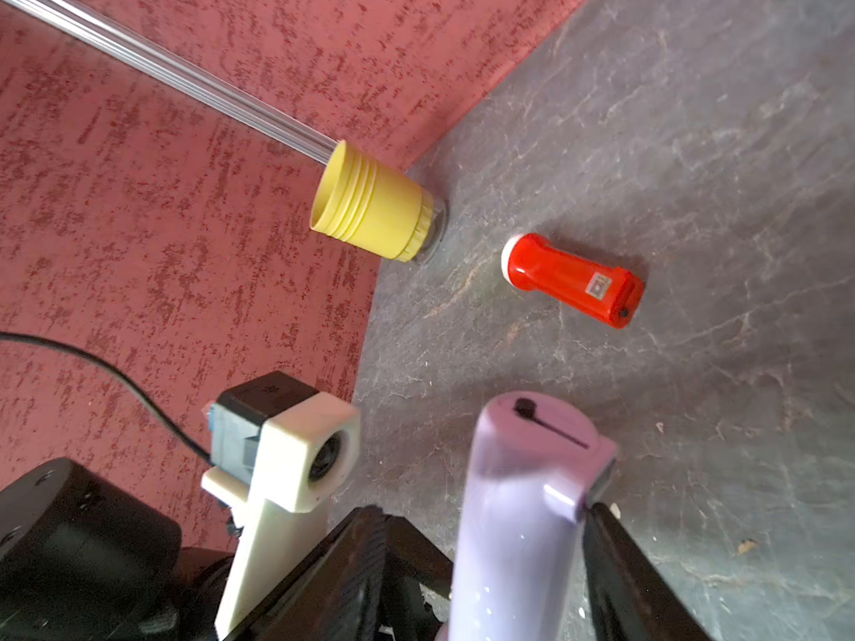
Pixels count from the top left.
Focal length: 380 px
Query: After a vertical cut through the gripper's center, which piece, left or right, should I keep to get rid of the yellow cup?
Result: Right
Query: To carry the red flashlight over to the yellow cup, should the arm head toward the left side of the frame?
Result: Yes
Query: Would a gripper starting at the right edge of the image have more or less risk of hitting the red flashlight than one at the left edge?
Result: More
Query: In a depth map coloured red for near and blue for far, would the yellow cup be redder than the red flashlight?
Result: No
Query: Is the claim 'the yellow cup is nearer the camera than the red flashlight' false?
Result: Yes
